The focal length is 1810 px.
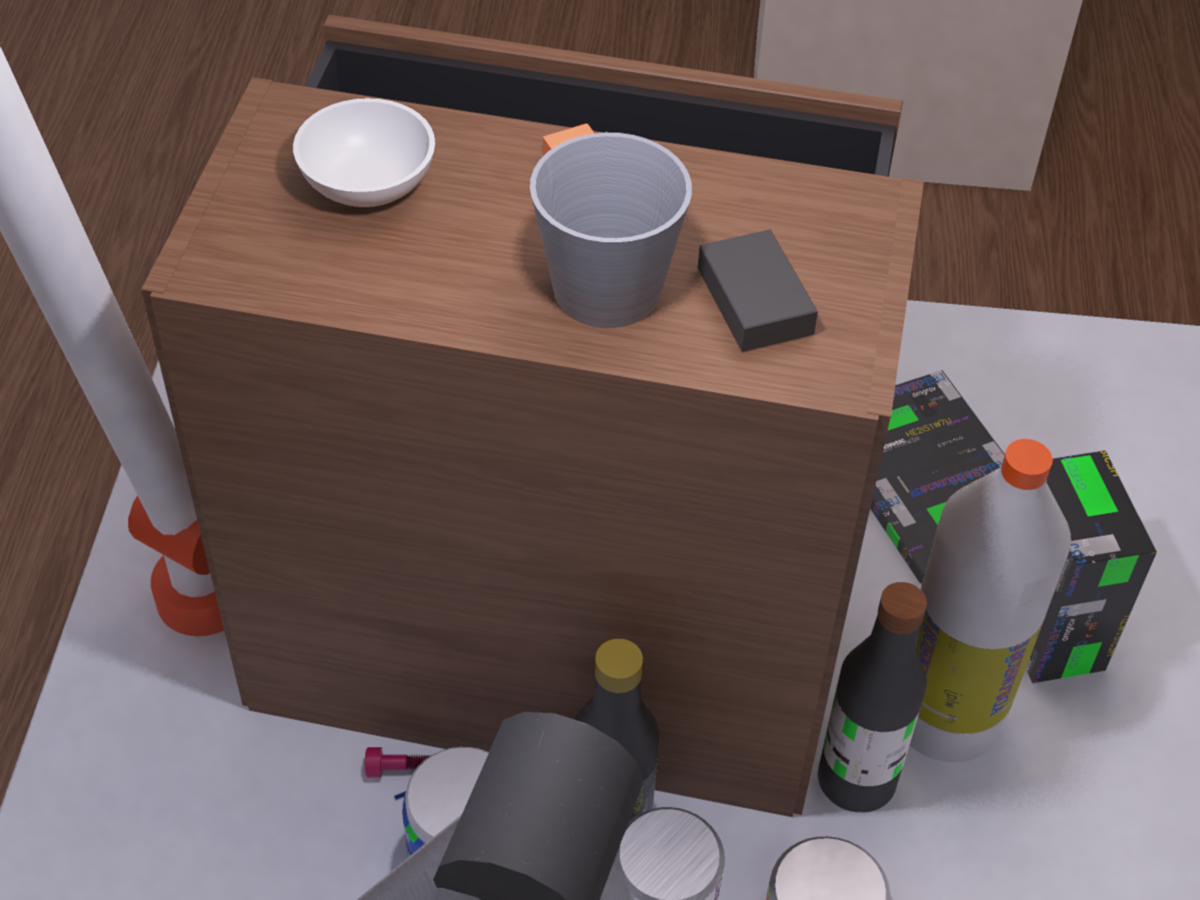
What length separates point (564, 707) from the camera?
1.29 metres

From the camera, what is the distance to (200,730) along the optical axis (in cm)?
137.6

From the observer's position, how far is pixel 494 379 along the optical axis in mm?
1035

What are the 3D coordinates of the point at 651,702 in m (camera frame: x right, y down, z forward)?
(0.036, 0.176, 1.261)

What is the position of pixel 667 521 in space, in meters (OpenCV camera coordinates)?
(0.041, 0.043, 1.101)

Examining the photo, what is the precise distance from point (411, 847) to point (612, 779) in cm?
52.8

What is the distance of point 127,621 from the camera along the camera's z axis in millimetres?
1438

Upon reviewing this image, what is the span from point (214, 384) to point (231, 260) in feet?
0.26

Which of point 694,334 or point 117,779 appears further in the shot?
point 117,779

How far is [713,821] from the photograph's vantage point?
1337 mm

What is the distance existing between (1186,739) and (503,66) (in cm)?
72.5

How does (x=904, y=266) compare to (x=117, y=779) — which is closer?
(x=904, y=266)

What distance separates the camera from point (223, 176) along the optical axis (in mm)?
1108

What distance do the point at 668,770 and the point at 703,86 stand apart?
49.2 cm

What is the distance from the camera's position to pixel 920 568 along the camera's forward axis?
4.830 ft

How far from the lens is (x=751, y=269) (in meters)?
1.04
